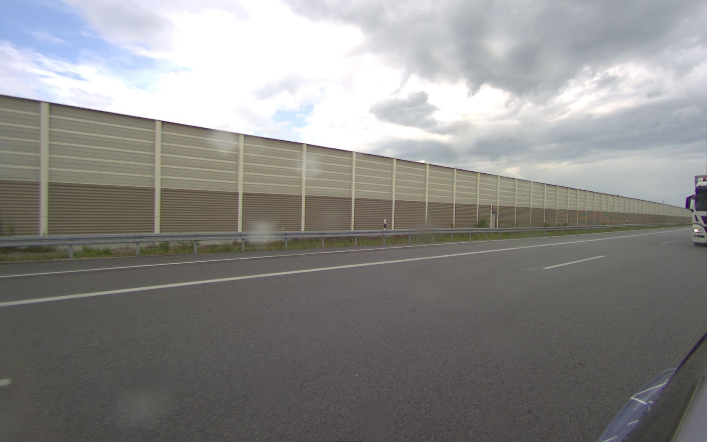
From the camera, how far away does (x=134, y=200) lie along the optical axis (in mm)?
16214

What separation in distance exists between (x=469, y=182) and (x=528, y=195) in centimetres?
1256

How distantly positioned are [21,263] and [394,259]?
1131 cm

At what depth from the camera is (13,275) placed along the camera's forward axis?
28.6ft

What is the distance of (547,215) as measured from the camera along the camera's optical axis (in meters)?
45.4

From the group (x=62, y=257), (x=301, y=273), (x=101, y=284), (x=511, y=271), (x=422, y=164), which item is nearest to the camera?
(x=101, y=284)

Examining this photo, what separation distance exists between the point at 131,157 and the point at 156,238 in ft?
15.5

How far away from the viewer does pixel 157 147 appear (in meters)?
16.8

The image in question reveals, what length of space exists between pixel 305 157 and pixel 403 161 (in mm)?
8955

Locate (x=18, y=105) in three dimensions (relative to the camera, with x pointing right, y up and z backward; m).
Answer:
(-12.45, 4.02, -13.80)

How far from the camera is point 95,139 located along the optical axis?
1536cm

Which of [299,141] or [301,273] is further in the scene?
[299,141]

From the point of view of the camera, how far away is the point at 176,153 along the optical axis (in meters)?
17.4

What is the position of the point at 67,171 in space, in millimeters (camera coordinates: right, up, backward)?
(-11382, 1760, -14804)

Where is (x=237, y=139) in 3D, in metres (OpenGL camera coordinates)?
(-5.88, 3.94, -19.34)

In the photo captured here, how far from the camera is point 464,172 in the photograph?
1317 inches

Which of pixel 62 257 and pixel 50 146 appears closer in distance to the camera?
pixel 62 257

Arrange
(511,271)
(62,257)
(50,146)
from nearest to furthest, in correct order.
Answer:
(511,271) < (62,257) < (50,146)

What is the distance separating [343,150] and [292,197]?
16.4 ft

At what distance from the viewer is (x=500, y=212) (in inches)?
1485

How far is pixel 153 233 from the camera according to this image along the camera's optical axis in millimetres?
13858

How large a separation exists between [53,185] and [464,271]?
1567 cm
